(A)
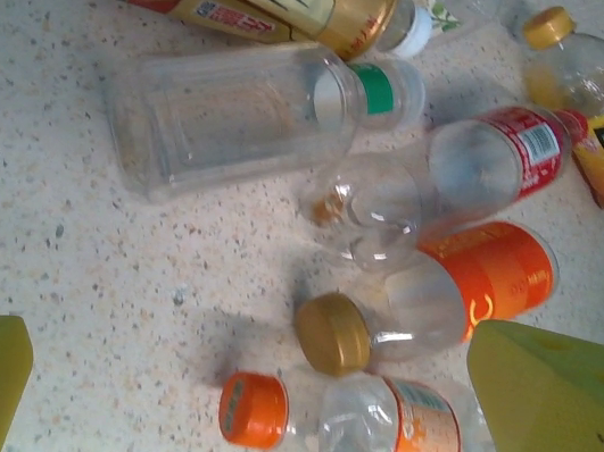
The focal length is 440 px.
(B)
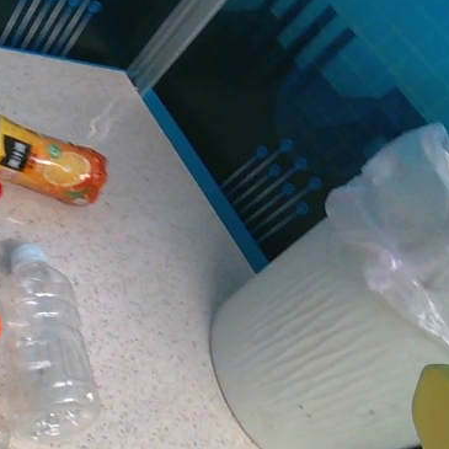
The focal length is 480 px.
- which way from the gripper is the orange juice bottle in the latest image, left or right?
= left
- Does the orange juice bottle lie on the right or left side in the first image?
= right
